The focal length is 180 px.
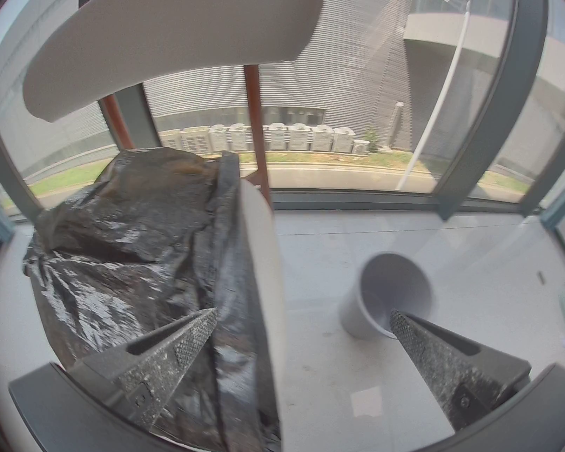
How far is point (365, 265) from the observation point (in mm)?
430

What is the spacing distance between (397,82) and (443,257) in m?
0.809

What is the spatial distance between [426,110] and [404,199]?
474 mm

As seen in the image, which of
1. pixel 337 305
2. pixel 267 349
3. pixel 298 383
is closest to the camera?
pixel 267 349

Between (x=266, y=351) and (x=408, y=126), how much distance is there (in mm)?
899

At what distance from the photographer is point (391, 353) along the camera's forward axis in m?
0.468

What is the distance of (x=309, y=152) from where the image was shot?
735 mm

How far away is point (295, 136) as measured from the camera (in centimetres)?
67.9

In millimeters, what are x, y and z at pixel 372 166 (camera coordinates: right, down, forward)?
(427, -285, 784)

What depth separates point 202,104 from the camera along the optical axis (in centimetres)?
55.0

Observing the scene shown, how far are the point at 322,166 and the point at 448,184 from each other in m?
0.737

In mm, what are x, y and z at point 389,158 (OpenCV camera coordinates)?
(504, -322, 742)

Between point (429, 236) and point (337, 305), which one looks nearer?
point (337, 305)

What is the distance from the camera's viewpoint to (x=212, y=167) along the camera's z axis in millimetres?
272

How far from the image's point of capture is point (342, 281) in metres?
0.639

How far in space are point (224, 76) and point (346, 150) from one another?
555mm

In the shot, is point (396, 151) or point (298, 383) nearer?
point (298, 383)

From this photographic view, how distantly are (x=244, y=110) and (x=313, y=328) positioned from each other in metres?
0.786

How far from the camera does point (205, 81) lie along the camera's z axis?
19.16 inches

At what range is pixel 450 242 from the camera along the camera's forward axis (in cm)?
73.7

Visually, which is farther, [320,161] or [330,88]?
[320,161]

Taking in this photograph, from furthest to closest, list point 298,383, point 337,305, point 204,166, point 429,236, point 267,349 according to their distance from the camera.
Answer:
point 429,236, point 337,305, point 298,383, point 204,166, point 267,349

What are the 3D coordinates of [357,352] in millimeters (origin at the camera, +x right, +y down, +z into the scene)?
(235, 409, 484)
